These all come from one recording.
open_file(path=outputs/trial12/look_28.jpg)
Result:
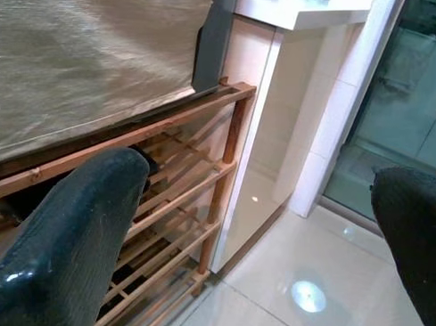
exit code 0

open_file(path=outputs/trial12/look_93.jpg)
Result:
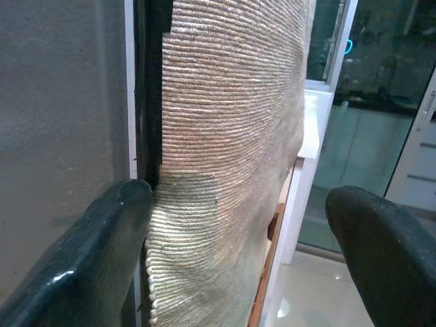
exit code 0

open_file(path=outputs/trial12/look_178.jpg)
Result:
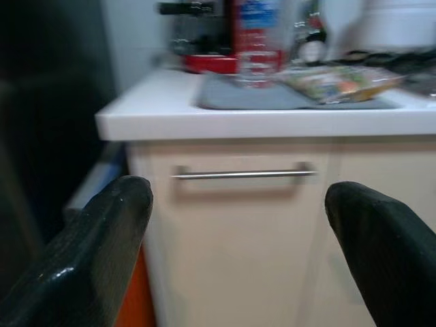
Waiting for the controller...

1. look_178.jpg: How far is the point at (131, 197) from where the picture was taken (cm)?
Roughly 8.2 cm from the viewpoint.
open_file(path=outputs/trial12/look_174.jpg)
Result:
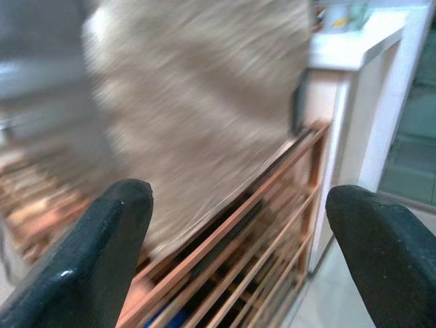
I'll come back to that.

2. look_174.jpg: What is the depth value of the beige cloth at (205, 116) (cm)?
31.1 cm from the camera.
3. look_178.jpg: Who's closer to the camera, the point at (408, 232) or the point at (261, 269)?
The point at (408, 232), by the look of it.
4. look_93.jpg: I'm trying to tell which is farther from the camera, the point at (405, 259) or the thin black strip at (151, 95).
The more distant is the thin black strip at (151, 95).
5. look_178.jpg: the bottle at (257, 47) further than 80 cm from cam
Nope.
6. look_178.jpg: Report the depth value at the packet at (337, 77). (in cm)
Somewhere near 42.3 cm.
